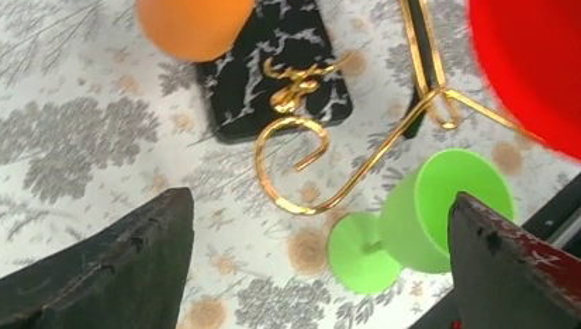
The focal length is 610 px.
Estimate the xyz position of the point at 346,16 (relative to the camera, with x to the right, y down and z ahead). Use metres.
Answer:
(0.062, -0.162, 0.649)

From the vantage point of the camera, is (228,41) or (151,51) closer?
(228,41)

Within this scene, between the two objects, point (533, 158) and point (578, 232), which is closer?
point (578, 232)

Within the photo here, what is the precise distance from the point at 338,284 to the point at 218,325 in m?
0.113

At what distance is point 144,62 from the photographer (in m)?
0.554

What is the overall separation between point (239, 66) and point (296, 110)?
0.066 metres

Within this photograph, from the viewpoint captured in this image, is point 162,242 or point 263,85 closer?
point 162,242

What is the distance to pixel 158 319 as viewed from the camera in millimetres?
123

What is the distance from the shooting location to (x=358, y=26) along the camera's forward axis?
2.129ft

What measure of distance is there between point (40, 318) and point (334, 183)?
0.509 m

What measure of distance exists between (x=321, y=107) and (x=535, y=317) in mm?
499

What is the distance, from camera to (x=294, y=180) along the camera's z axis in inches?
22.33

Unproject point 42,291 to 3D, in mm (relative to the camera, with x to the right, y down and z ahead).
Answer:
(-34, 17, 87)

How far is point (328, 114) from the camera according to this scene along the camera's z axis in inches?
22.83

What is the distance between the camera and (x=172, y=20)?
427mm

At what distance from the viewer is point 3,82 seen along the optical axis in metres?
0.508

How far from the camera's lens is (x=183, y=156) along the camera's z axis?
53.9 centimetres

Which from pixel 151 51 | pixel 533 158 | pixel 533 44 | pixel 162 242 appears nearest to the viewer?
pixel 162 242

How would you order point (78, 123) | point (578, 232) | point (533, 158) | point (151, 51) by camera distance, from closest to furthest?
1. point (78, 123)
2. point (151, 51)
3. point (578, 232)
4. point (533, 158)

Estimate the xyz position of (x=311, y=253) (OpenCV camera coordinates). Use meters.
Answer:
(0.020, 0.079, 0.549)

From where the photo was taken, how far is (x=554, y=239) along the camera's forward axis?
2.099 ft

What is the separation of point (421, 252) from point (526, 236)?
31.7cm

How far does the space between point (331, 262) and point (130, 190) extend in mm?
187
